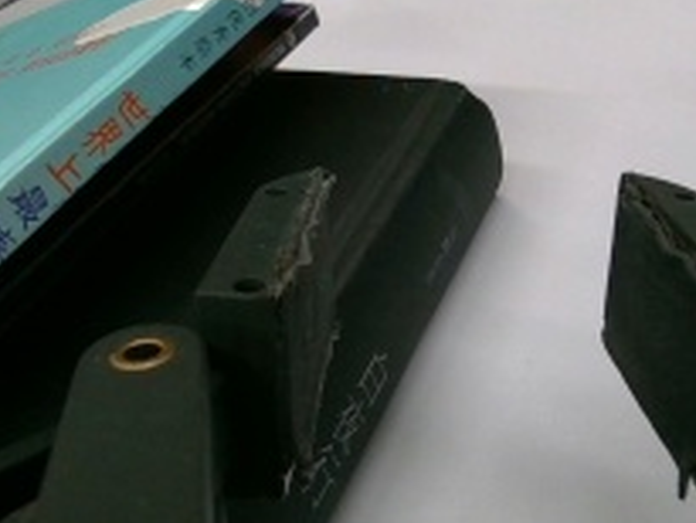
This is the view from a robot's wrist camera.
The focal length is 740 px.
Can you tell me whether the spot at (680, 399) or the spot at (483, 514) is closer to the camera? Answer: When the spot at (680, 399) and the spot at (483, 514) are compared by distance to the camera, the closer is the spot at (680, 399).
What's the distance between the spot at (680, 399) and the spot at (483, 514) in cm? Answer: Straight-line distance, the spot at (680, 399) to the spot at (483, 514): 7.5 cm.
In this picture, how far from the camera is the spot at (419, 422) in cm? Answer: From the viewpoint of this photo, the spot at (419, 422) is 16.7 cm away.
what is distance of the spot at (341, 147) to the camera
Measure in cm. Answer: Measured from the camera, the spot at (341, 147) is 18.2 cm away.
